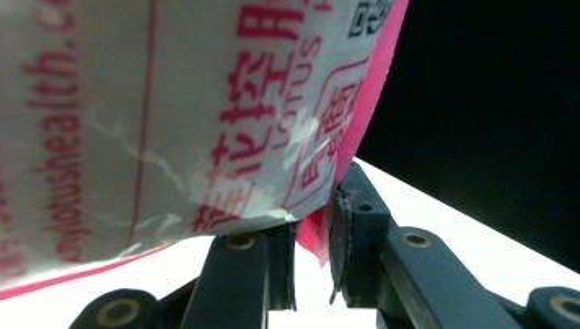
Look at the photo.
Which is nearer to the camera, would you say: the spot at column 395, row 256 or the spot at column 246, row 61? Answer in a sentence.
Pretty sure it's the spot at column 246, row 61.
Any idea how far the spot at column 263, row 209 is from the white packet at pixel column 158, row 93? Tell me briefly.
Roughly 1.3 inches in a straight line.
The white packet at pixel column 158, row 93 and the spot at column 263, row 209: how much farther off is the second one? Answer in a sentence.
Depth difference is 0.9 inches.
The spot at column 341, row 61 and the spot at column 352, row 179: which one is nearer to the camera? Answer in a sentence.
It looks like the spot at column 341, row 61 is nearer.
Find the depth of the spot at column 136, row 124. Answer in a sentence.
Its depth is about 1.8 inches.
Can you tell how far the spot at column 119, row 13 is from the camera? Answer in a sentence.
The depth is 1.5 inches.
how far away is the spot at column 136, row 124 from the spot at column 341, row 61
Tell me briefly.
Estimated: 1.3 inches.
